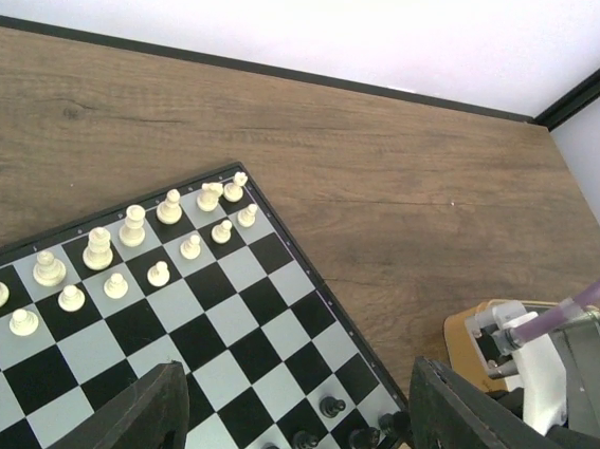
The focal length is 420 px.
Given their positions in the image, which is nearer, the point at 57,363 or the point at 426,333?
the point at 57,363

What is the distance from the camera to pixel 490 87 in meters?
0.673

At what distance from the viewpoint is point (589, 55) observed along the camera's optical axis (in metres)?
0.654

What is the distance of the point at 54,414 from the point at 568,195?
71.8 cm

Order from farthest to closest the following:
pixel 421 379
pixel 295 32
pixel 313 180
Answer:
pixel 295 32 → pixel 313 180 → pixel 421 379

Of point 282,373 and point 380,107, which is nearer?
point 282,373

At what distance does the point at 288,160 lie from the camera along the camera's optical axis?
0.446 metres

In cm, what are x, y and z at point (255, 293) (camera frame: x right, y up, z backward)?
(-3.7, -5.7, -34.0)

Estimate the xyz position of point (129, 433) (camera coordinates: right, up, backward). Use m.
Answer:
(-0.027, -0.033, -0.064)

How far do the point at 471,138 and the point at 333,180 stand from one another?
276 mm

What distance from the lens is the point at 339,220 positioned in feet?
1.427

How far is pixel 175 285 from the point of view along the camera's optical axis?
31.4 cm

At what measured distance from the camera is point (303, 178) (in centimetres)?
44.2

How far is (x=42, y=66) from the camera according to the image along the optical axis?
0.378 meters

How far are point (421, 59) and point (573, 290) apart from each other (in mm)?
373

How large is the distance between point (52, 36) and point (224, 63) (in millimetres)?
180

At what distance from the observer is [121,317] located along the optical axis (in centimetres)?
28.8

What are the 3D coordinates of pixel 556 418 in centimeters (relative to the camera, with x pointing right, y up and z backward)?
(15.0, -11.4, -23.8)

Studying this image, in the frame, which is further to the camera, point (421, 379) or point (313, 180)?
point (313, 180)

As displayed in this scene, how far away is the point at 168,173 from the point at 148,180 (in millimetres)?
20

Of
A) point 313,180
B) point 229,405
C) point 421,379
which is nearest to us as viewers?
point 421,379

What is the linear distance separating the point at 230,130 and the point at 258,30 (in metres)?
0.141

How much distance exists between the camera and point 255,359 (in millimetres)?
313
